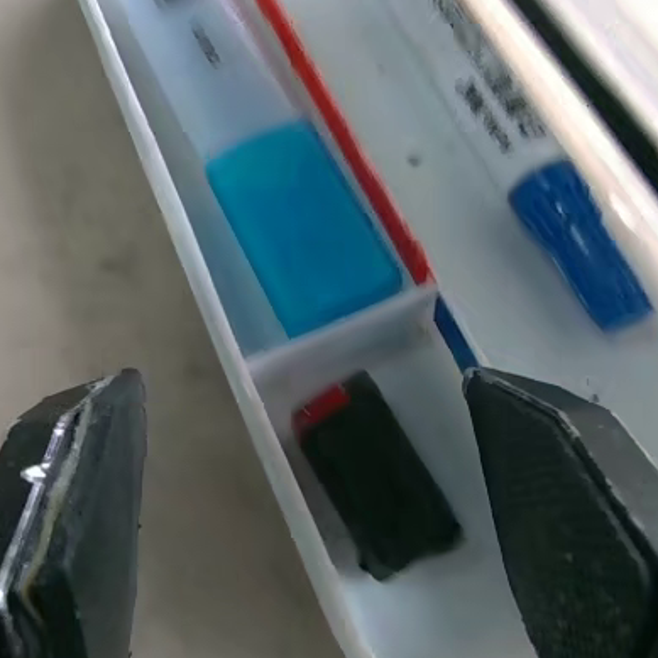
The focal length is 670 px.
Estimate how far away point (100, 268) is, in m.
0.147
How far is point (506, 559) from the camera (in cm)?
8.8
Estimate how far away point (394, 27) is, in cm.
15.4
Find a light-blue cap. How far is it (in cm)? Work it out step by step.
Pixel: (296, 246)
Edge pixels: (246, 254), (354, 198)
Apparent size = √((354 - 246)² + (254 - 198)²) = 122 px
True size ≈ 2.4 cm
Distance = focal length × true size / apparent size = 670 × 2.4 / 122 = 13.2 cm
